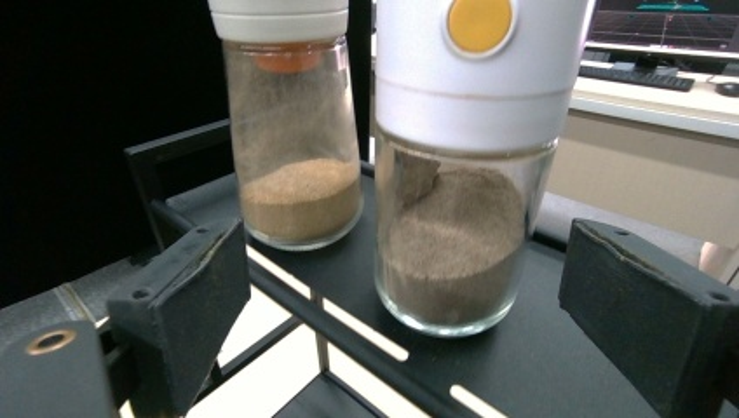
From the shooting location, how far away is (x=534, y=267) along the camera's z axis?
19.0 centimetres

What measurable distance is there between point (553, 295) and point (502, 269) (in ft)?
0.181

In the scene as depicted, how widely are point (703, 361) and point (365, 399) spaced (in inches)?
16.85

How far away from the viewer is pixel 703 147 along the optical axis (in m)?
1.141

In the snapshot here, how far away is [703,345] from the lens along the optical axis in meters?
0.062

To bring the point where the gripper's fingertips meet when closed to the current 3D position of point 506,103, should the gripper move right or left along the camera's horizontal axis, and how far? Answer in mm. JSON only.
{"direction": "right", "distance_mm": 30}

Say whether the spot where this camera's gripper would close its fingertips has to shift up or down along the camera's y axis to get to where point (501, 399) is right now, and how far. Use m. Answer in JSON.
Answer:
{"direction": "down", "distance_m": 0.060}

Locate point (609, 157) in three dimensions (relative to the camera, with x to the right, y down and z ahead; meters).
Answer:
(0.840, -0.179, 1.317)

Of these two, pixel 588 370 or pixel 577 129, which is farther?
pixel 577 129

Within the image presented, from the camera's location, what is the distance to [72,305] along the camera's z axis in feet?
4.060

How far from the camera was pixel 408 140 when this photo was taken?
11.9 cm

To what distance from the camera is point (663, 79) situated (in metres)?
1.490

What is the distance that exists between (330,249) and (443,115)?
4.38 inches

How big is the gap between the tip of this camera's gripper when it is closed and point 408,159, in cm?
2.5

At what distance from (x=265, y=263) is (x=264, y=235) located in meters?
0.015

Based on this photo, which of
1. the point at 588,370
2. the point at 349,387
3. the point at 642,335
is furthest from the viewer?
the point at 349,387

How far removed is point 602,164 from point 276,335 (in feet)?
4.444

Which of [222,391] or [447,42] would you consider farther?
[222,391]

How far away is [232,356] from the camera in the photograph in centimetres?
49.8

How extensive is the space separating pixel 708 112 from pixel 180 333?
5.147ft

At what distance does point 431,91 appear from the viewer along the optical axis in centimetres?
10.9

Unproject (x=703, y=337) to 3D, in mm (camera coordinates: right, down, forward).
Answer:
(54, 21, 61)

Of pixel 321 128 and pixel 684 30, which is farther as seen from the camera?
pixel 684 30

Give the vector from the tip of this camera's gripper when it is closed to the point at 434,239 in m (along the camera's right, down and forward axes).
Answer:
(0.014, 0.004, 0.018)

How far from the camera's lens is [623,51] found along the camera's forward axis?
176.8cm

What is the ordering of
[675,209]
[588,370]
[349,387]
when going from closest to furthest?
[588,370] < [349,387] < [675,209]

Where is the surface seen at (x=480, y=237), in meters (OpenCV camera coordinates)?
(0.038, 0.010, 0.128)
